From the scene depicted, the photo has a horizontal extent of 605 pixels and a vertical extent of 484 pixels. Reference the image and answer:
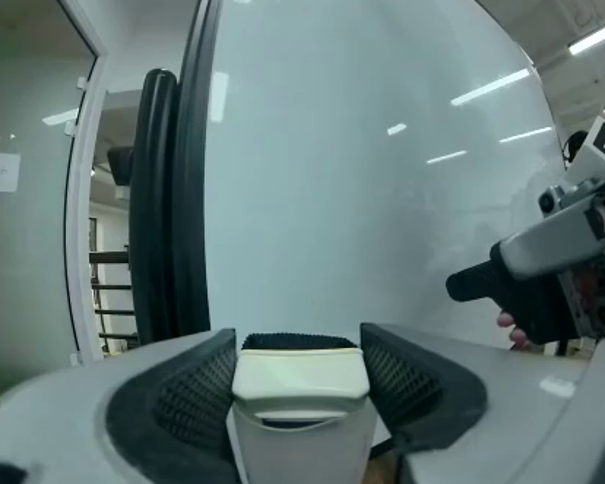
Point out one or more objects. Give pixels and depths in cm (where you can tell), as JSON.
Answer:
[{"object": "whiteboard box", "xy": [301, 474]}, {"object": "eraser", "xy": [298, 377], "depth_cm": 7.3}]

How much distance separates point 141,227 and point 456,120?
310 millimetres

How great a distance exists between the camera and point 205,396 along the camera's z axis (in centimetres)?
6.4

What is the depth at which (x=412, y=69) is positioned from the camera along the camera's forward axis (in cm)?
18.0

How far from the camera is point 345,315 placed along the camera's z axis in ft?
0.491

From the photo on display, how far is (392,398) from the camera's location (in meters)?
0.069

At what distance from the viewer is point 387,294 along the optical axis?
0.536 feet

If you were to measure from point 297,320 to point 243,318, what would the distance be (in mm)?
34

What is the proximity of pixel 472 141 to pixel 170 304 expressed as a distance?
33.4cm

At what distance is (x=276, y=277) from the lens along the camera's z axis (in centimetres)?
13.2

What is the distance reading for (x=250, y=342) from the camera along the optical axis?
8.4 cm

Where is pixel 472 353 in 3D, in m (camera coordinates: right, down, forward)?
(0.051, 0.034, 0.054)

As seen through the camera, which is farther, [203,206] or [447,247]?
[447,247]

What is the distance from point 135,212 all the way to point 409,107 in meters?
0.232

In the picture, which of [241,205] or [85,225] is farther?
[85,225]

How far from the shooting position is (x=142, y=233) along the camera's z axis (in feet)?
0.314

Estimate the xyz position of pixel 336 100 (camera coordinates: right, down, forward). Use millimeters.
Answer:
(27, -107, 147)

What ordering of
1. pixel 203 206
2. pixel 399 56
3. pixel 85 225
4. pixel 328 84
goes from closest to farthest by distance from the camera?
pixel 203 206
pixel 328 84
pixel 399 56
pixel 85 225
